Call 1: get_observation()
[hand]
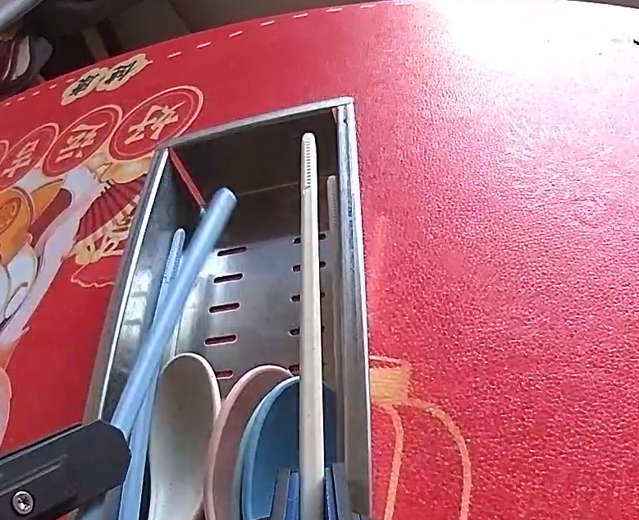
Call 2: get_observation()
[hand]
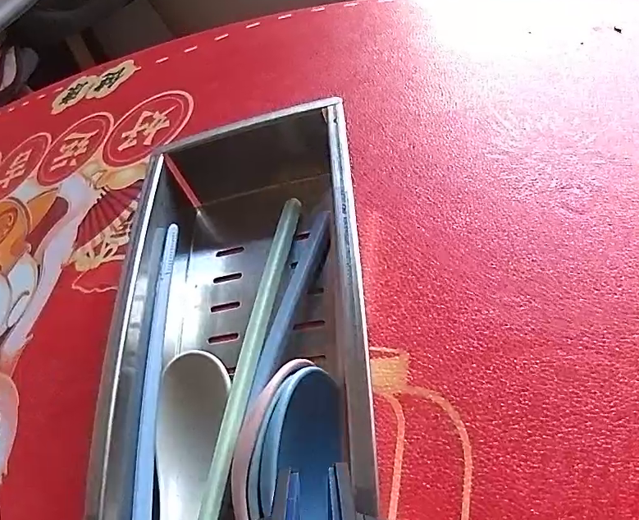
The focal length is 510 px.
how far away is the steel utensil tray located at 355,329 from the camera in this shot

From the viewpoint of this photo, the steel utensil tray located at 355,329 is 6.0 inches away.

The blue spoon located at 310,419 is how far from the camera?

The blue spoon located at 310,419 lies at roughly 5.9 inches from the camera.

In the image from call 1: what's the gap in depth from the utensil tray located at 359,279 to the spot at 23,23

With the utensil tray located at 359,279 set to zero depth, the spot at 23,23 sits at 24.9 inches.

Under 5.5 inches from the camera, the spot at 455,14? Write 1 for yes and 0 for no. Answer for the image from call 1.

0

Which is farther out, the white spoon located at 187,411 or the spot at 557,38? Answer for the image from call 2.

Checking the white spoon located at 187,411 against the spot at 557,38, the farther from the camera turns out to be the spot at 557,38.

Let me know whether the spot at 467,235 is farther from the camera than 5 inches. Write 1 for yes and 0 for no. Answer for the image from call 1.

1

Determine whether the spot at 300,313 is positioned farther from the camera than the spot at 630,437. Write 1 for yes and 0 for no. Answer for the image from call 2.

1

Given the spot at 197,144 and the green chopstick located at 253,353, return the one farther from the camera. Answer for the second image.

Of the spot at 197,144 and the green chopstick located at 253,353, the more distant from the viewpoint is the spot at 197,144.

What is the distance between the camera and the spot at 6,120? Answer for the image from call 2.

The camera depth at the spot at 6,120 is 18.6 inches.

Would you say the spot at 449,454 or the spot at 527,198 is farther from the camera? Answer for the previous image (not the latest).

For the spot at 449,454 versus the spot at 527,198, the deeper object is the spot at 527,198.

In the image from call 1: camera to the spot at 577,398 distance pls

The spot at 577,398 sits 6.1 inches from the camera.

